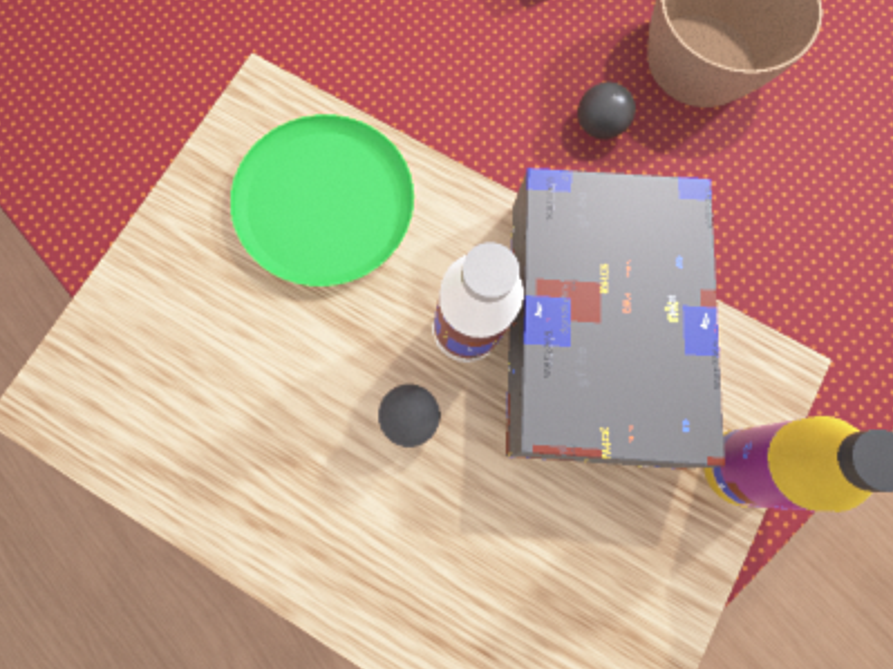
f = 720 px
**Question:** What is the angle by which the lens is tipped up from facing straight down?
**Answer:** 12 degrees.

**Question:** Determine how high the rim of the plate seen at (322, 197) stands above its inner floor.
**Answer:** 0.4in.

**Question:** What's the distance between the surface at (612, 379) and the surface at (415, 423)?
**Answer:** 5.0in.

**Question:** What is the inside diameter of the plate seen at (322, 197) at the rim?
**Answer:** 5.3in.

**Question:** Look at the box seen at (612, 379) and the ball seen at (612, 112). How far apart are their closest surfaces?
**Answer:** 2.1in.

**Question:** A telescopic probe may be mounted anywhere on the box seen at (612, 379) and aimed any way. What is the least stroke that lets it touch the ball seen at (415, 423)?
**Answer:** 1.9in.

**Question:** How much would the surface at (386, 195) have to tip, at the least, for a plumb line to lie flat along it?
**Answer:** 90 degrees.

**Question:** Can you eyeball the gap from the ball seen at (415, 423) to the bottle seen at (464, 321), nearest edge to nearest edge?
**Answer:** 1.2in.

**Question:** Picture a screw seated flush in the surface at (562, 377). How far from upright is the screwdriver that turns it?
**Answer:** 0 degrees.

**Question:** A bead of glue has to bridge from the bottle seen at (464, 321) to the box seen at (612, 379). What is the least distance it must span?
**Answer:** 0.3in.

